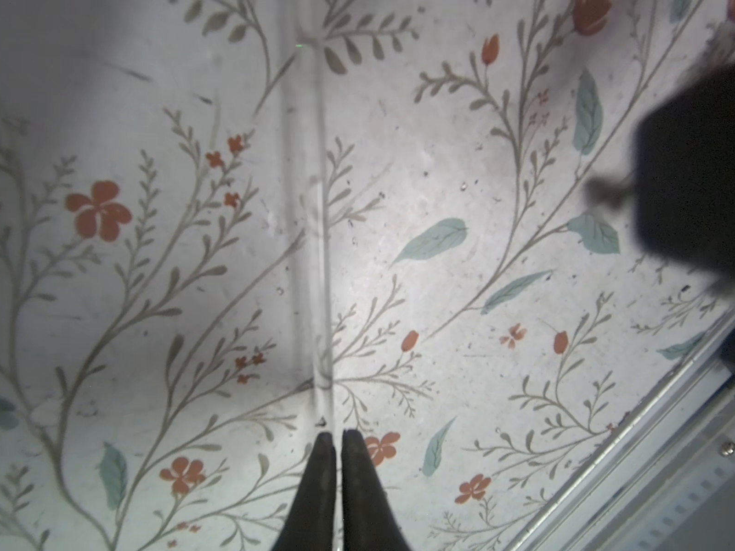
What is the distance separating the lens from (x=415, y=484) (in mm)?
144

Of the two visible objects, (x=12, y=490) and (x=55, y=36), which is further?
(x=12, y=490)

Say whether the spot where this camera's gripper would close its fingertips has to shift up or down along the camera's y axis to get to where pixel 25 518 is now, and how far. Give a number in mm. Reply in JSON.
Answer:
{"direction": "down", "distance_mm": 26}

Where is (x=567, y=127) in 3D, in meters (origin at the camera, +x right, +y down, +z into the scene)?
(0.064, -0.045, 0.105)

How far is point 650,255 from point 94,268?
0.198 metres

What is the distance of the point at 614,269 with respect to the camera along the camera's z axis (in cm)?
13.3

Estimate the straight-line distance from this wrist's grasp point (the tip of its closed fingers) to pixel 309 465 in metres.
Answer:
0.017

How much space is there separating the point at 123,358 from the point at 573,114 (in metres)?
0.157

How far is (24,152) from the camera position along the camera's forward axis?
0.064m

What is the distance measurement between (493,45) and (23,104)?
117 millimetres

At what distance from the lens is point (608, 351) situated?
0.495ft

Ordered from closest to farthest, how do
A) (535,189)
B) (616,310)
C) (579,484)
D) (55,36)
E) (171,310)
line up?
(55,36) → (171,310) → (535,189) → (616,310) → (579,484)

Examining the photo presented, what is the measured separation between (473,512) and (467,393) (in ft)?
0.250

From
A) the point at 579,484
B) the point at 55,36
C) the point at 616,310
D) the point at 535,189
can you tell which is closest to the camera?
the point at 55,36

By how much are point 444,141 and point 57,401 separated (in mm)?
136

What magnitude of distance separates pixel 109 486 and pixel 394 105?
148 millimetres

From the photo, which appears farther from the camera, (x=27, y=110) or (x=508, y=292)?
(x=508, y=292)

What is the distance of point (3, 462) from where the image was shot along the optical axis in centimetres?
8.5

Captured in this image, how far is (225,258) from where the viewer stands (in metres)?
0.086

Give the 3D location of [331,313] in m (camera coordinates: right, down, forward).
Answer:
(-0.013, 0.012, 0.102)

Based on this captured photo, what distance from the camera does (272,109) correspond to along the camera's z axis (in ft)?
0.253

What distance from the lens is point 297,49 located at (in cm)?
7.5

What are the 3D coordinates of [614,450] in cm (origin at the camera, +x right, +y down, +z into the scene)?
(13.2, 8.8, 17.9)

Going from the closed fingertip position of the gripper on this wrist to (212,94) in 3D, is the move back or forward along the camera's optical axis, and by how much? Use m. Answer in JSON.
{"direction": "back", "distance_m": 0.022}

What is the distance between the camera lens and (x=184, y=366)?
3.64 inches

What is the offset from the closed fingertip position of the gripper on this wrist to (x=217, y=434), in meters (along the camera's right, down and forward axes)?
(-0.044, 0.002, 0.010)

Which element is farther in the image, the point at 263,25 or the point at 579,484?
the point at 579,484
